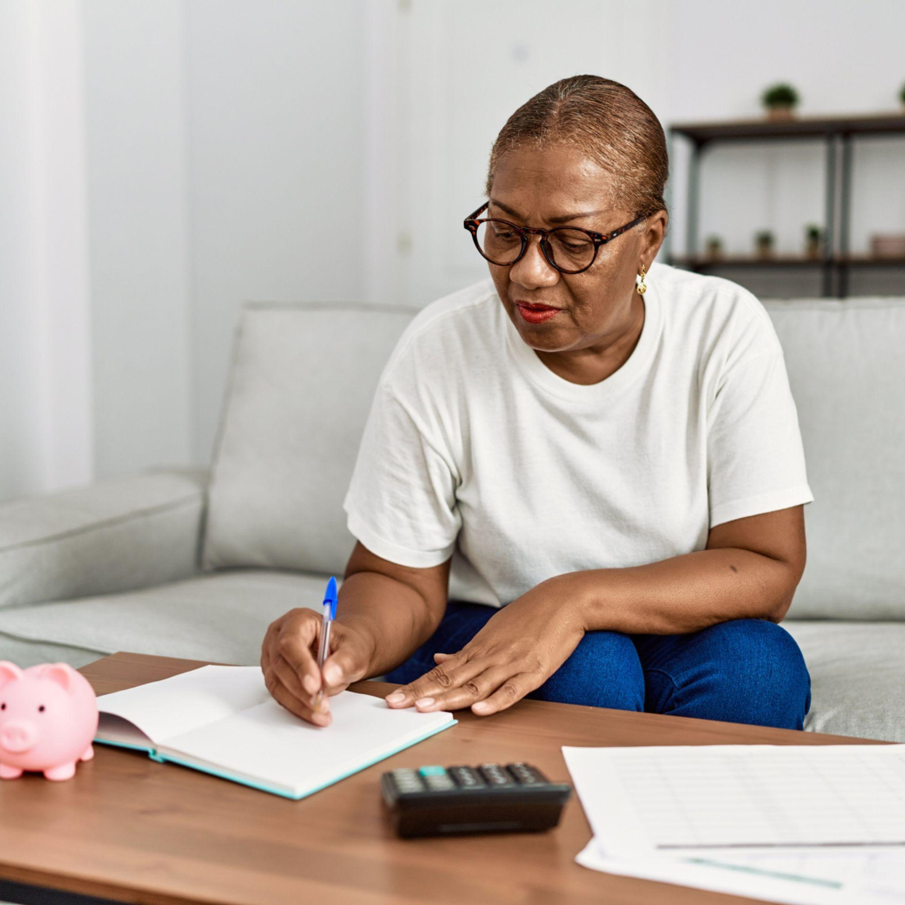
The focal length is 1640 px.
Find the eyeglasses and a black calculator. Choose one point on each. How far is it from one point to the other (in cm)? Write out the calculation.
Eyeglasses: pixel (552, 241), depth ≈ 153.4 cm
Black calculator: pixel (473, 799), depth ≈ 114.9 cm
Offset across the image ≈ 44.9 cm
Depth offset = 153.4 - 114.9 = 38.5 cm
Straight-line distance = √(offset across the image² + depth offset²) = √(44.9² + 38.5²) = 59.1 cm
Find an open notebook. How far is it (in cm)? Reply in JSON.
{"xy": [257, 728], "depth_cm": 133.5}
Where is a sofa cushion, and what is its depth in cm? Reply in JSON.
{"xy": [293, 434], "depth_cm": 241.6}
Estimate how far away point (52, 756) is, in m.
1.245
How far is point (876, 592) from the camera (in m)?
2.103
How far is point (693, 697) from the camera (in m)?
1.540
